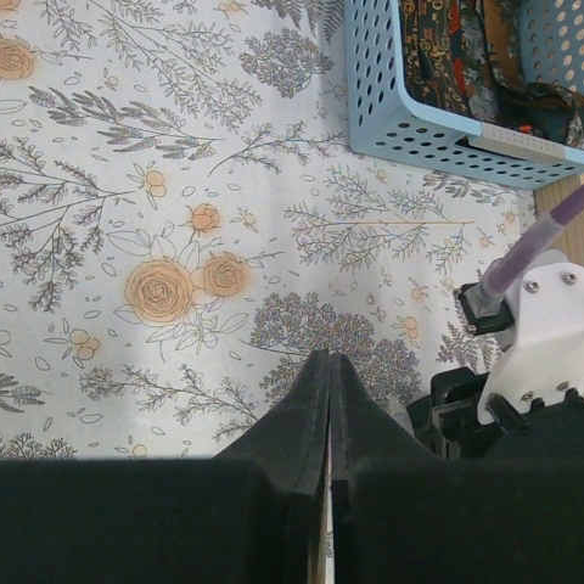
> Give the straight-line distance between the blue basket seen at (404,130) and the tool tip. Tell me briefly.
25.2 cm in a straight line.
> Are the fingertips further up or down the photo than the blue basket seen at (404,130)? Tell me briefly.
In the photo, the fingertips appear further down.
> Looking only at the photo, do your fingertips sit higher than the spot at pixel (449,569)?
Yes.
